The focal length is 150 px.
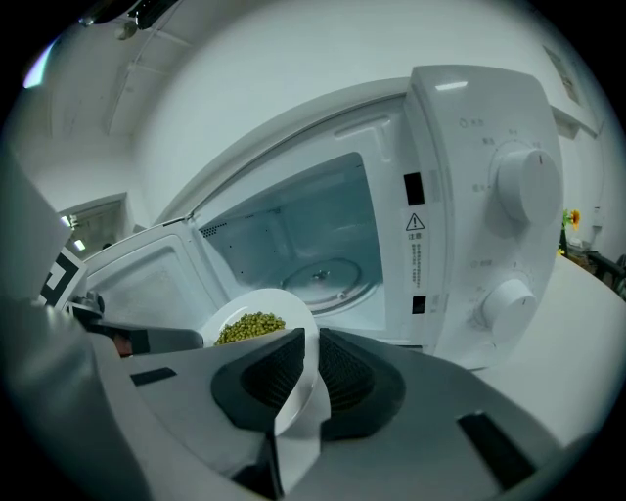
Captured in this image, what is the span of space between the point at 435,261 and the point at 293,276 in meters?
0.30

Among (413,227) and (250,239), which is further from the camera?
(250,239)

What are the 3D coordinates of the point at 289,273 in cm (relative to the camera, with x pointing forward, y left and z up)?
(38.2, 6.5, -5.1)

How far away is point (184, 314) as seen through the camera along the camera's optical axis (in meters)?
0.20

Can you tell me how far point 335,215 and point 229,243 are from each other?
270mm

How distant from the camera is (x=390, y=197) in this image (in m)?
0.10

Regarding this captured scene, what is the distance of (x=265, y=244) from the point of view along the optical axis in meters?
0.41

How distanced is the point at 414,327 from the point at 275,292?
0.15m

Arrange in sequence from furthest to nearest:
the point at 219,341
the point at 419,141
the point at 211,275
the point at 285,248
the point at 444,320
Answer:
the point at 285,248
the point at 211,275
the point at 219,341
the point at 444,320
the point at 419,141

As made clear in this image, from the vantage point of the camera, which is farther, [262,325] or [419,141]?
[262,325]

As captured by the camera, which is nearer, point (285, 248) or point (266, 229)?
point (266, 229)

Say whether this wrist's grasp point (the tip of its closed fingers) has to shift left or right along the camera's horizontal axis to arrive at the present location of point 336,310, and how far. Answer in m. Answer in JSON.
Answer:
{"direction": "right", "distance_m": 0.041}

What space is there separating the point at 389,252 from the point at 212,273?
0.29m

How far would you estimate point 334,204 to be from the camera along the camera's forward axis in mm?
378

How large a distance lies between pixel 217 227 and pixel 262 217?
0.14 m

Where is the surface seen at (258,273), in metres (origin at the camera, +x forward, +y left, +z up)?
(0.368, 0.142, -0.051)

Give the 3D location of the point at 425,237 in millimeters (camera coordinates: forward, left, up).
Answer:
(97, -86, 13)

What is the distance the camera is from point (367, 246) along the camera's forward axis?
37.9 cm

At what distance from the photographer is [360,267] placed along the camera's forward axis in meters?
0.30

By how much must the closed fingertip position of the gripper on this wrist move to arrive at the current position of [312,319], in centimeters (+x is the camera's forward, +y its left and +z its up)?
(1.7, -0.6, -0.4)

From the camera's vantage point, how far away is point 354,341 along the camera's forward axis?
0.09 m

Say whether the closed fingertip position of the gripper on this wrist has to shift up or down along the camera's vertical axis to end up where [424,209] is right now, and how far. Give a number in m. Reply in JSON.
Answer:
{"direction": "up", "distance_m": 0.085}

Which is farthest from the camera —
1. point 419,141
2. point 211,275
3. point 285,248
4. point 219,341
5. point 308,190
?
point 285,248

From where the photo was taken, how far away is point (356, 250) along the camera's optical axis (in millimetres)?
380

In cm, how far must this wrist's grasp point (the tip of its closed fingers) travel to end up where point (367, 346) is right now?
4.9

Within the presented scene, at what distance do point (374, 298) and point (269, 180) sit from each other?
202 millimetres

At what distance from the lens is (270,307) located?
0.14 metres
